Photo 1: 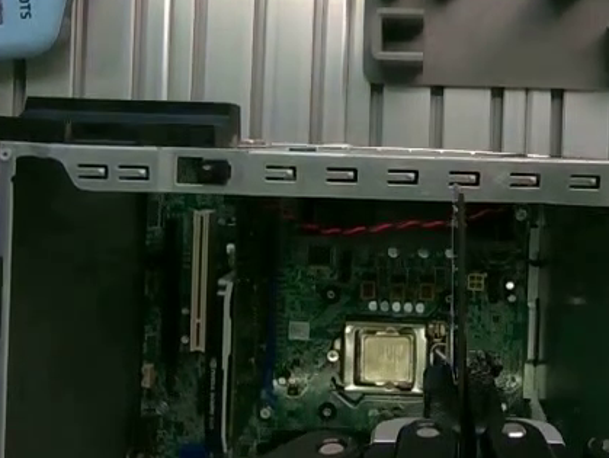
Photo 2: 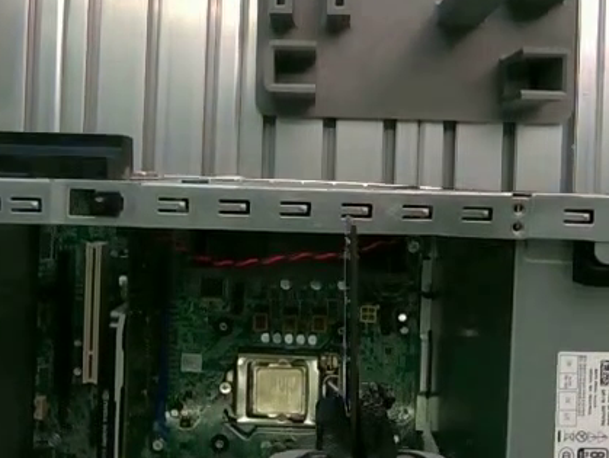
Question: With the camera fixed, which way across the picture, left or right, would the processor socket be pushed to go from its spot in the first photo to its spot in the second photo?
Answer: left

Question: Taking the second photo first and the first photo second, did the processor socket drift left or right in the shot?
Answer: right

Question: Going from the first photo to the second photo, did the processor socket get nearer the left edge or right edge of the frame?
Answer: left edge

